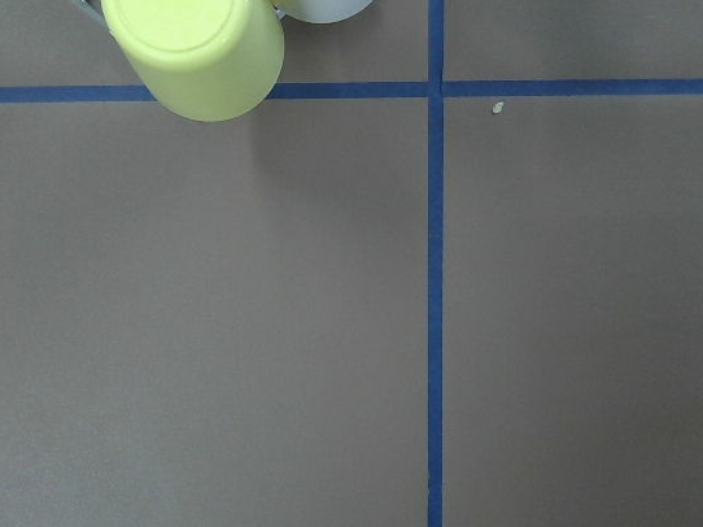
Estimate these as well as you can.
distance from camera to the spot at <302, 303>? approximately 39.0cm
Find a yellow cup and give the pixel. <192, 22>
